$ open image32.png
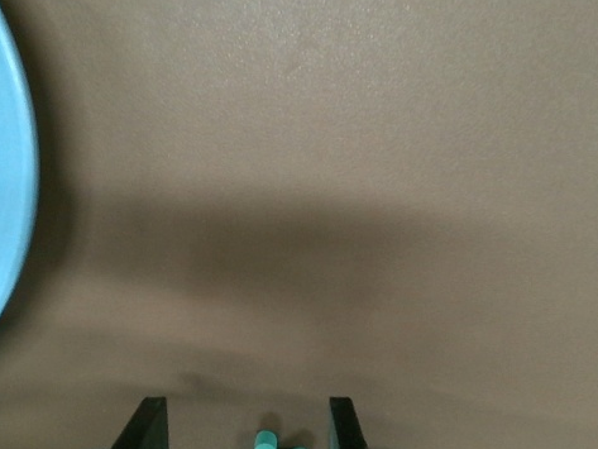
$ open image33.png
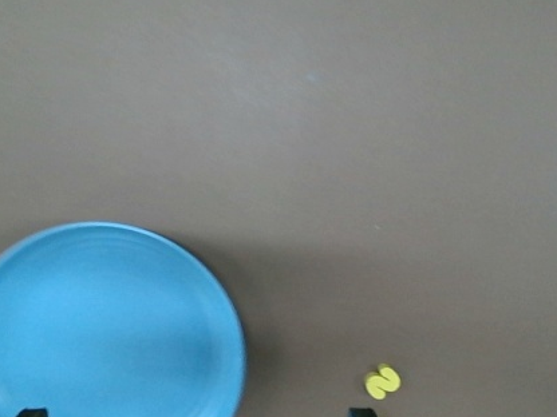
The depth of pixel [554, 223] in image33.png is 16 inches.
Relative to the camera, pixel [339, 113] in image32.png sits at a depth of 7 inches.
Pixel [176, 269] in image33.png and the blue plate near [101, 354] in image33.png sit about 3 inches from each other.
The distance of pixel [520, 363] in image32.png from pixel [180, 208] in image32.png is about 5 inches.
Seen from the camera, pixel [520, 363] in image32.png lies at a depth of 7 inches.
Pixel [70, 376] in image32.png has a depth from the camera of 7 inches.
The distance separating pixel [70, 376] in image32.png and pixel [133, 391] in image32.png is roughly 1 inch.
